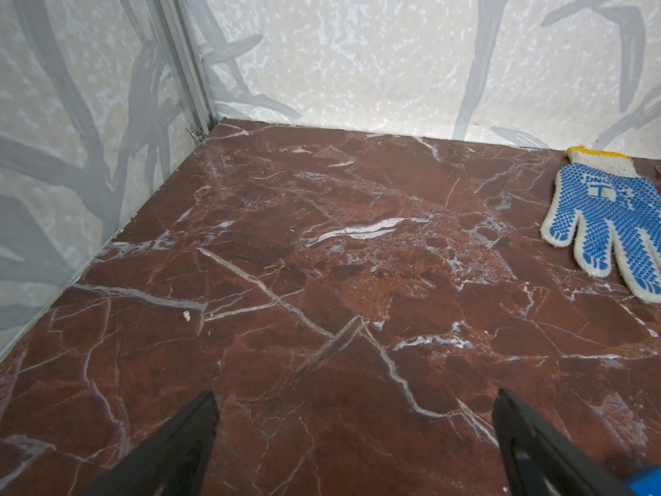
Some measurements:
What's the approach-axis offset to the blue-dotted glove from the fingertips (meters)? Roughly is fine.
0.20 meters.
How far laterally do the gripper fingers have to travel to be aligned with the blue-dotted glove (meters)? Roughly is fine.
Right: 0.28 meters.
